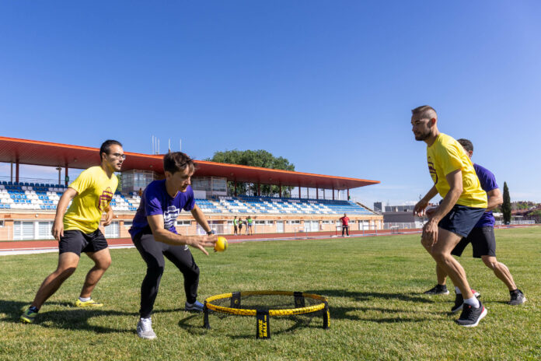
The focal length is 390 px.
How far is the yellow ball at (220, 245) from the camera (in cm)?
353.1
